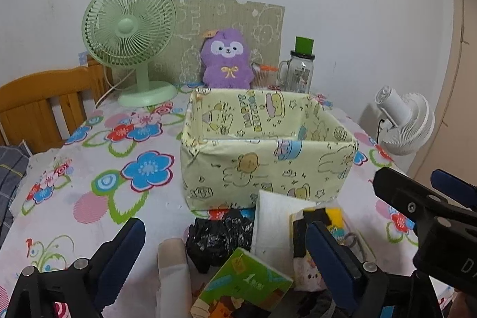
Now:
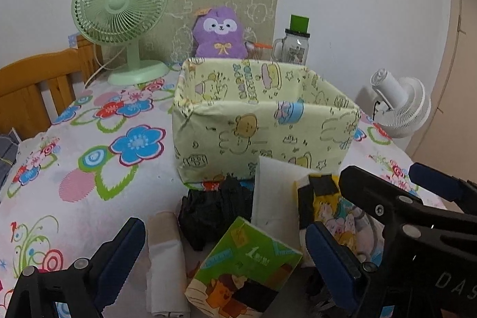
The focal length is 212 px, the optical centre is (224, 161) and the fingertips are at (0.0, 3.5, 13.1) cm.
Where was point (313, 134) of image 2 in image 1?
[311, 168]
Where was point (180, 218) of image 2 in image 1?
[187, 244]
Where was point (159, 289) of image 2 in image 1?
[168, 307]
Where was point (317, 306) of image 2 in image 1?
out of view
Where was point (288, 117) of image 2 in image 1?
[287, 154]
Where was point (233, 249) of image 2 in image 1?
[233, 275]
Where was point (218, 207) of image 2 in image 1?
[221, 236]
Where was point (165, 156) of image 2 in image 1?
[174, 183]
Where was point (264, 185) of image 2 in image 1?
[263, 217]
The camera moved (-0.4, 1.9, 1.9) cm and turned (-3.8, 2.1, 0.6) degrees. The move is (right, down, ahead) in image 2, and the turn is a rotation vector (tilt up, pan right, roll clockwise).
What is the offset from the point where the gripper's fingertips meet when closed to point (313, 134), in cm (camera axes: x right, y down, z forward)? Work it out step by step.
Same point in image 1: (311, 168)
Lens distortion: too large to triangulate
Depth ≈ 19.9 cm
Right of the camera ≈ 9.0 cm
Down from the camera ≈ -2.7 cm
Offset = (right, down, depth) - fingertips = (9.0, -2.7, 19.9) - (0.0, 3.5, 13.1) = (9.0, -6.2, 6.8) cm
Would the fingertips close on that exact spot? no
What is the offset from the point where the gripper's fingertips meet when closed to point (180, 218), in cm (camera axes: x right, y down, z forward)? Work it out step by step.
Same point in image 1: (187, 244)
Lens distortion: too large to triangulate
Depth ≈ 18.4 cm
Right of the camera ≈ -3.9 cm
Down from the camera ≈ 5.1 cm
Offset = (right, down, depth) - fingertips = (-3.9, 5.1, 18.4) - (0.0, 3.5, 13.1) = (-3.9, 1.6, 5.3) cm
Would the fingertips close on that exact spot? no
